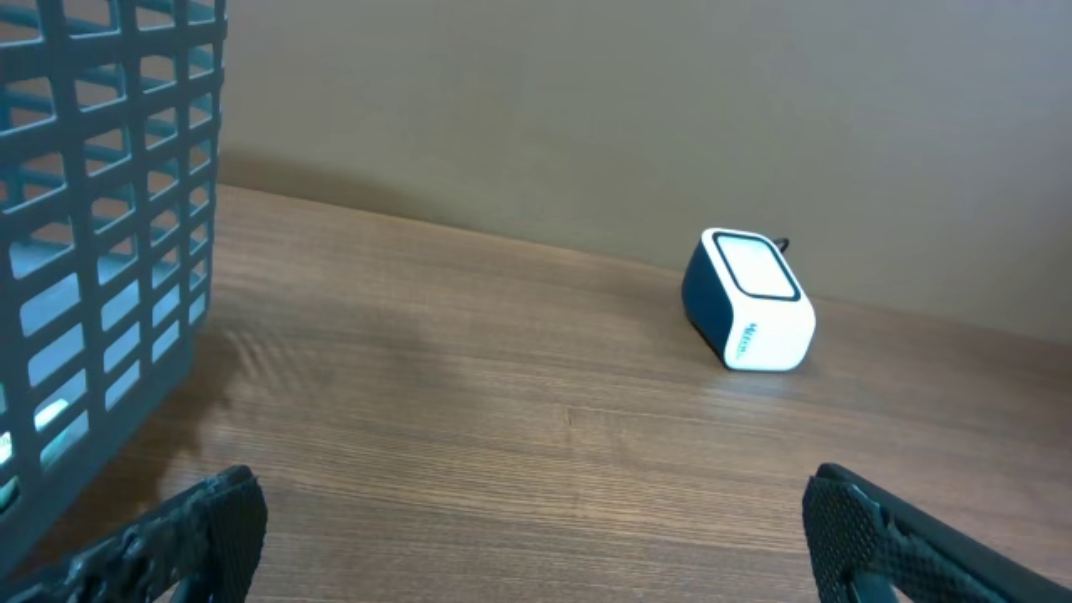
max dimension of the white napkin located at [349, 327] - not found
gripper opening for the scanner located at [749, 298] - 10.0 centimeters
